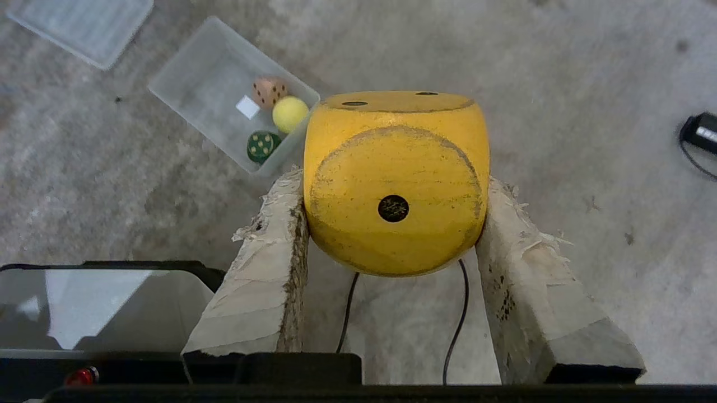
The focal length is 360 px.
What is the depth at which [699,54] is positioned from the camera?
2.224ft

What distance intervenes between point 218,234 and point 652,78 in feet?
2.867

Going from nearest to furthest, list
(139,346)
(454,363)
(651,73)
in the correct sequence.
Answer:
(139,346)
(454,363)
(651,73)

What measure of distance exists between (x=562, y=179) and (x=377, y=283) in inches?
15.24

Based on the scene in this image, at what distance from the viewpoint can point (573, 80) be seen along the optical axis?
0.680m

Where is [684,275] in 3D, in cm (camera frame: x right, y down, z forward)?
(57.5, 12.6, 62.3)

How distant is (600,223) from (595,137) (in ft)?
0.525

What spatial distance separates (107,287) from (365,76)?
545 millimetres

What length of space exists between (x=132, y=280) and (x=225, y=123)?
384 mm

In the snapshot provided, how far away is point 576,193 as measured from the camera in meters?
0.646

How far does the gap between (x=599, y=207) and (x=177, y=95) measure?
0.821 metres

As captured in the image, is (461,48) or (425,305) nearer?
(425,305)

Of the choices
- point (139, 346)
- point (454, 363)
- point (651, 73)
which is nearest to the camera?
point (139, 346)

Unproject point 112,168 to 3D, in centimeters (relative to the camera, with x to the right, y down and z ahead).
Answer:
(-48.3, -6.9, 70.2)

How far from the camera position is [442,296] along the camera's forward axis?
2.064 ft

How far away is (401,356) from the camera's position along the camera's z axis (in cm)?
61.9

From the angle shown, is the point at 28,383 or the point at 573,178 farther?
the point at 573,178

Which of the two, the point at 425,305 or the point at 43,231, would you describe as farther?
the point at 43,231

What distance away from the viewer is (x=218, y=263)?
66.2 centimetres

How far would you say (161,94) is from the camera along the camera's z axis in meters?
0.653

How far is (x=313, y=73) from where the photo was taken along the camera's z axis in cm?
71.1

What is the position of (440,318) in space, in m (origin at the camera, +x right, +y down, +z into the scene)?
(0.142, 0.200, 0.624)

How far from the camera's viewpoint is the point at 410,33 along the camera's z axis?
0.714m
